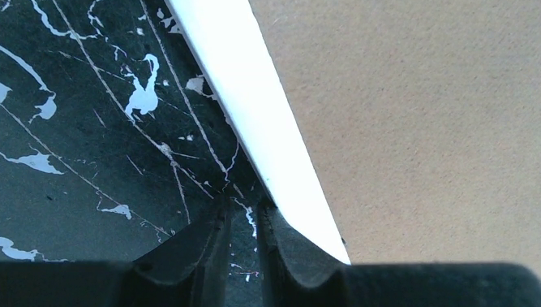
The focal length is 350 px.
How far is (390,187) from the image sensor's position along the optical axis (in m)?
0.153

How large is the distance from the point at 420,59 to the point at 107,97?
0.351 feet

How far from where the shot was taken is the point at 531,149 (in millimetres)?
177

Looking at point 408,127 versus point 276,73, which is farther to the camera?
point 408,127

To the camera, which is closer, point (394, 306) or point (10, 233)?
point (394, 306)

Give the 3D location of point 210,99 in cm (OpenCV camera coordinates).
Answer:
(-2.1, -1.9, 12.4)

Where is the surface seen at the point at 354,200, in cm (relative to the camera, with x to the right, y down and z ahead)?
(3.5, 1.9, 14.8)

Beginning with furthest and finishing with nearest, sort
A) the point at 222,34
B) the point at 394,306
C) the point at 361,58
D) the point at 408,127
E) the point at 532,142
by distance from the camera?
the point at 532,142 → the point at 408,127 → the point at 361,58 → the point at 222,34 → the point at 394,306

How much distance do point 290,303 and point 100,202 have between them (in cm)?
10.4

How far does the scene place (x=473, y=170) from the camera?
168mm

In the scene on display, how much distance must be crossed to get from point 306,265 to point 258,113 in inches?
2.03

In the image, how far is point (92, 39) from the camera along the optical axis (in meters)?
0.101

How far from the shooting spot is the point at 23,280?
3.0cm

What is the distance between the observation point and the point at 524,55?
0.469ft

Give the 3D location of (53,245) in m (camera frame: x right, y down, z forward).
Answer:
(-0.084, 0.036, 0.129)

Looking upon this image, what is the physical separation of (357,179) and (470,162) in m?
0.061

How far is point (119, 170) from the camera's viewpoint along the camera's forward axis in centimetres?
12.5

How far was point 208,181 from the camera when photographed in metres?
0.141

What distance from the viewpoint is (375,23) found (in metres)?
0.112

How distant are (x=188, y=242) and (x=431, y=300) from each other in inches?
2.71

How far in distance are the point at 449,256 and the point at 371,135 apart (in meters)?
0.112

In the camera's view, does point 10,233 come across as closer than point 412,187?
Yes

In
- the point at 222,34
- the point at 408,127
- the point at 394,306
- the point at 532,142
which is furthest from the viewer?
the point at 532,142
